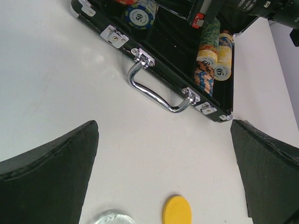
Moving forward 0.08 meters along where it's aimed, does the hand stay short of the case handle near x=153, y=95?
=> Yes
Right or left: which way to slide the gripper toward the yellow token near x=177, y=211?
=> Easy: right.
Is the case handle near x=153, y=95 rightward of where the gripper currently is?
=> No
